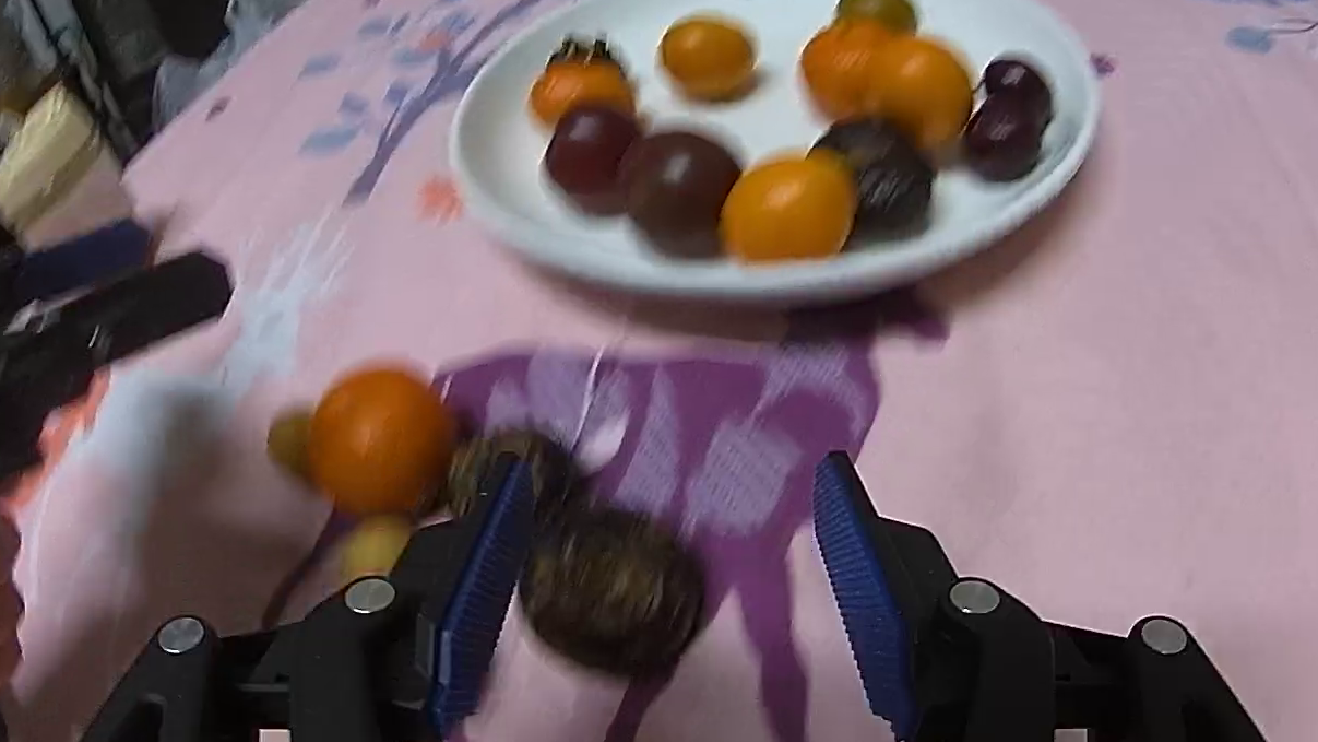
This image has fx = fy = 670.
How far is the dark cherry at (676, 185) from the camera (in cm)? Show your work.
Real size ~ 3.6 cm
Endpoints: (659, 248), (692, 132)
Size in the image = sqrt((692 - 659)**2 + (248 - 132)**2) = 121 px
Depth = focal length * real size / size in the image = 670 * 3.6 / 121 = 19.9 cm
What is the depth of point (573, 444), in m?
0.18
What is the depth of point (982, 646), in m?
0.07
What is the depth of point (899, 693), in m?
0.07
